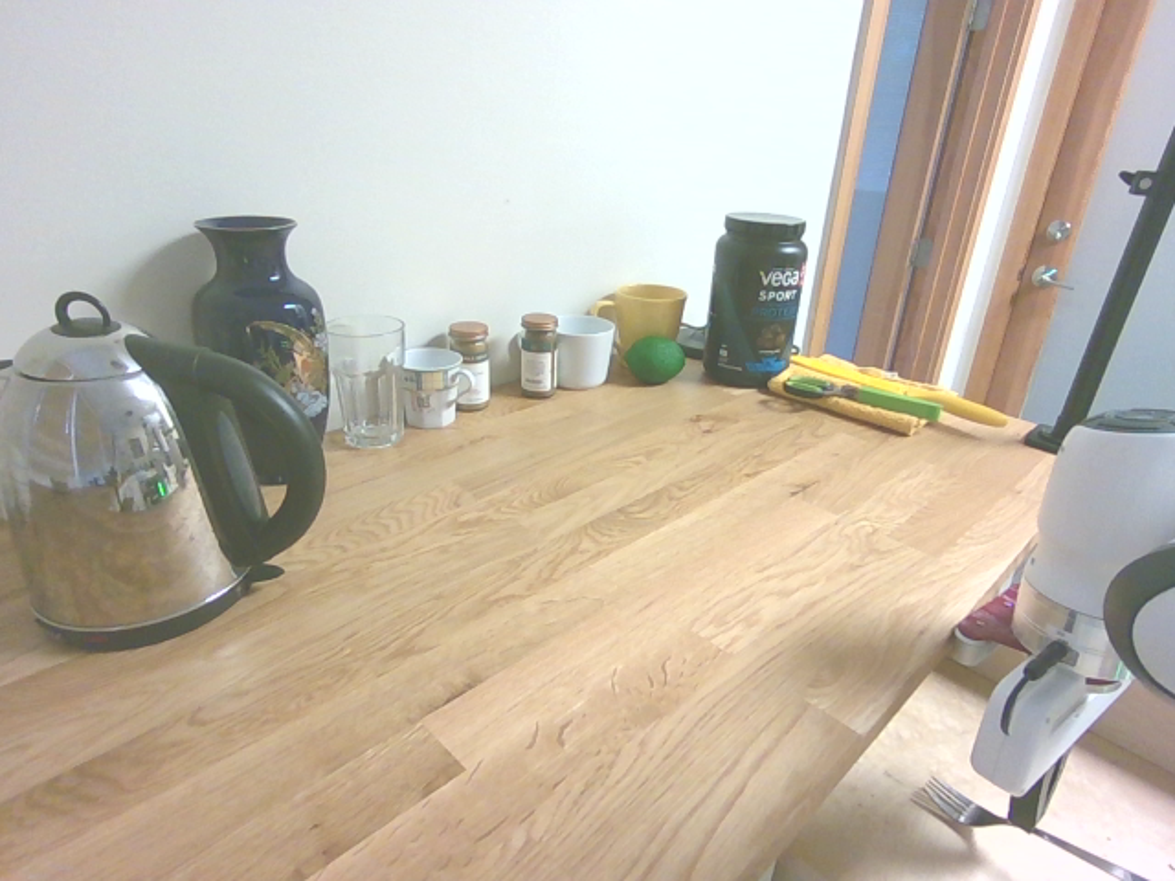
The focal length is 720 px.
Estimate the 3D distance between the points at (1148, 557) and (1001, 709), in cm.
13.3
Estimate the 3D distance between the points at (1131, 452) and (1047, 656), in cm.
14.6
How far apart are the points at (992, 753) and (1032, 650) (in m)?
0.08
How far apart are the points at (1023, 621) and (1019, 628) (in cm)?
0.8
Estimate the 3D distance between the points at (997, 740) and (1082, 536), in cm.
14.7
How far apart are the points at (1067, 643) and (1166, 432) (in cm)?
15.3
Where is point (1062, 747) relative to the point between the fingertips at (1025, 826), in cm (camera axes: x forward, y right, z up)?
-7.6, -2.1, 9.6
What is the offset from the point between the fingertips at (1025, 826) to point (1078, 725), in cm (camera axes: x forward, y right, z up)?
-6.4, -0.1, 10.7
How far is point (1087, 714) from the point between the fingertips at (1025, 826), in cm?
12.6
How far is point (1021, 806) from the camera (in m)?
0.57
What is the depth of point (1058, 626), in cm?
48.8
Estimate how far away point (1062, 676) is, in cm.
49.0
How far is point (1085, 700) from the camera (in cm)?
51.9
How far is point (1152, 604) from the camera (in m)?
0.37
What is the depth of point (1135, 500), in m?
0.44
